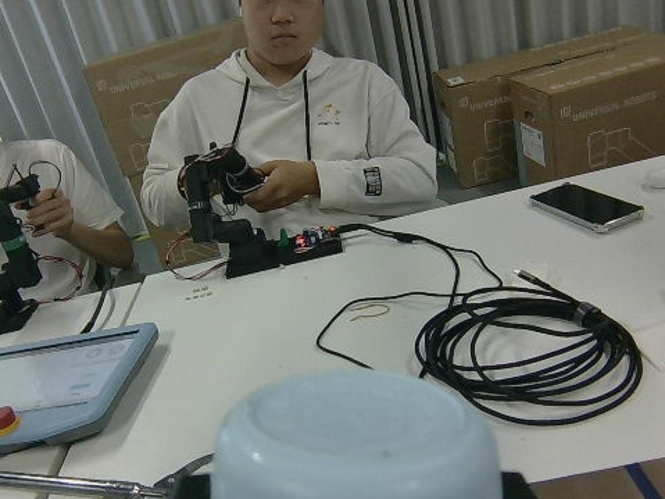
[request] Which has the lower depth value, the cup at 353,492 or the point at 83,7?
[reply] the cup at 353,492
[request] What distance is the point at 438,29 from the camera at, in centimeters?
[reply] roughly 313.9 cm
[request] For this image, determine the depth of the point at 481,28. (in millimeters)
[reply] roughly 3150 mm
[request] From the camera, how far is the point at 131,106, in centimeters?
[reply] roughly 270.7 cm
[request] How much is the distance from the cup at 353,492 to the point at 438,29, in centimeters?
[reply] roughly 326.0 cm
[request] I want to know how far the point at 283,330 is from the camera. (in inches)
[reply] roughly 34.2 in
